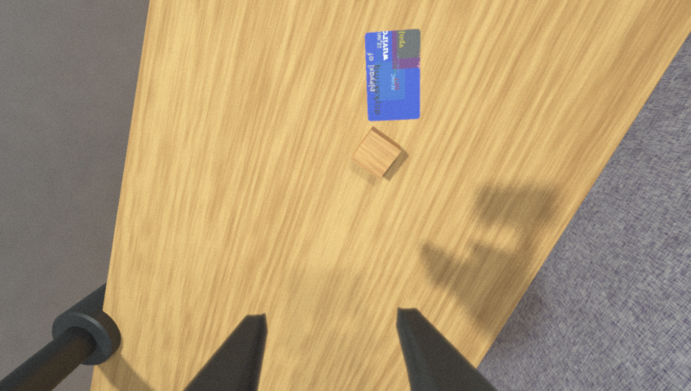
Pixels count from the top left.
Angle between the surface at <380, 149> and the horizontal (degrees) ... 0
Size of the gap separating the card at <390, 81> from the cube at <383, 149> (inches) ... 0.2
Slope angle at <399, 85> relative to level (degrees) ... 0
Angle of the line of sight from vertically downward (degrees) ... 19
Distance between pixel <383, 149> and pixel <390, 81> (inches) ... 2.9
